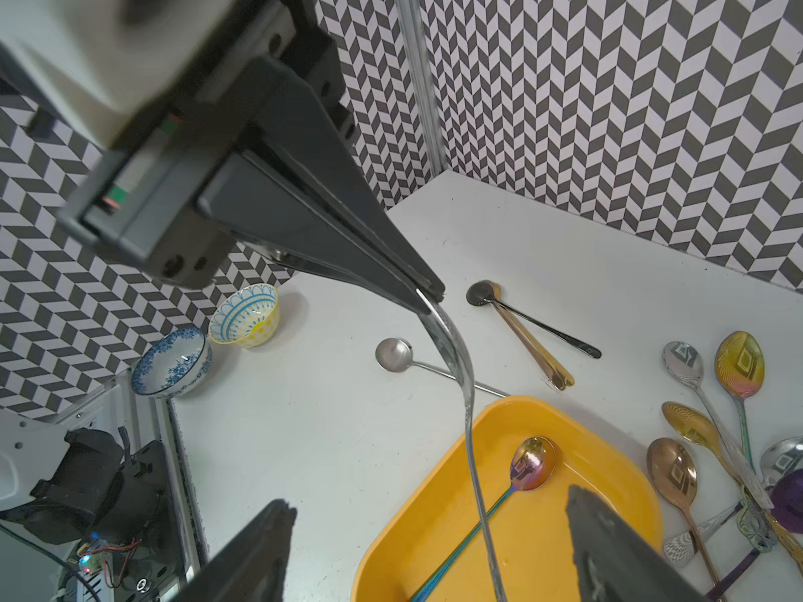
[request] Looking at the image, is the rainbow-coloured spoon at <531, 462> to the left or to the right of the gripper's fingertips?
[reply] Right
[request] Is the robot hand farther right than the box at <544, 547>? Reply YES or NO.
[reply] NO
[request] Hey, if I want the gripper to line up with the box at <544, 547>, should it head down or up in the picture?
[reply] Down
